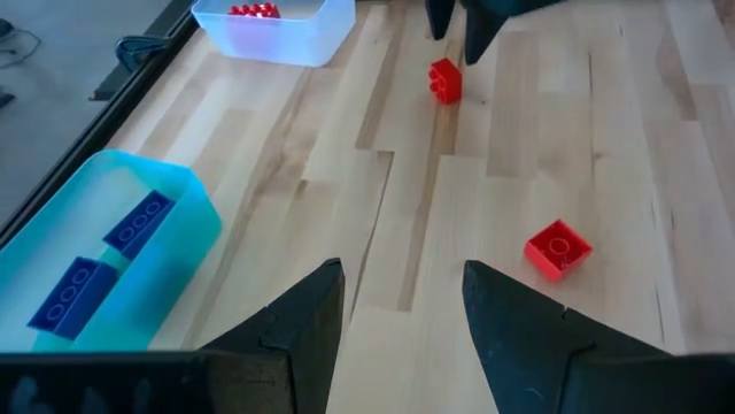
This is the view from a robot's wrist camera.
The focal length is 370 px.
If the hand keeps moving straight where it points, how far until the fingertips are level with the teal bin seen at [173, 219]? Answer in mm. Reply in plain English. In the gripper's forward direction, the gap from the tips to the teal bin seen at [173, 219] measures 169 millimeters.
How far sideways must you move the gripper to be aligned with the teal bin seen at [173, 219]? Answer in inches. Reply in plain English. Laterally, the teal bin seen at [173, 219] lies away from the gripper tips by 6.4 inches left.
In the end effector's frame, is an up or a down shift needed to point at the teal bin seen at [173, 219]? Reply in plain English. In the gripper's own frame, pointing straight at the teal bin seen at [173, 219] requires the gripper to move down.
